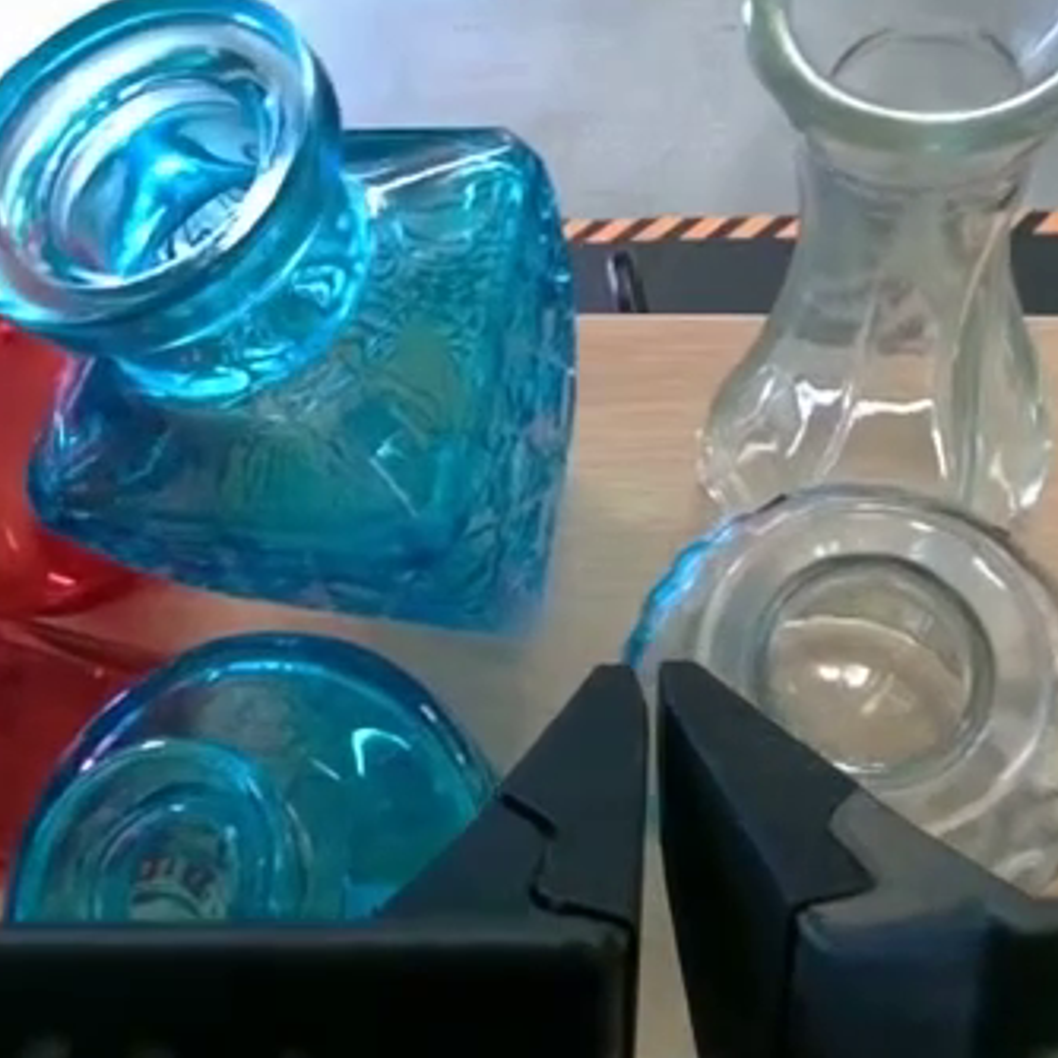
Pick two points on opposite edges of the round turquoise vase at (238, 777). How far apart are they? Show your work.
True size ≈ 5.4 cm
Edge pixels: (53, 780), (487, 773)
Apparent size = √((487 − 53)² + (780 − 773)²) = 434 px
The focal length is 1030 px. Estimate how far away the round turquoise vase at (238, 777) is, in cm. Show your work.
Depth = focal length × true size ÷ apparent size = 1030 × 5.4 ÷ 434 = 12.8 cm
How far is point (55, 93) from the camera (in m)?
0.118
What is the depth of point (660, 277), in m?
1.393
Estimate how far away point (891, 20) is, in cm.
10.2
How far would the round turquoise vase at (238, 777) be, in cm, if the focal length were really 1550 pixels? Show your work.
Depth = focal length × true size ÷ apparent size = 1550 × 5.4 ÷ 434 = 19.3 cm
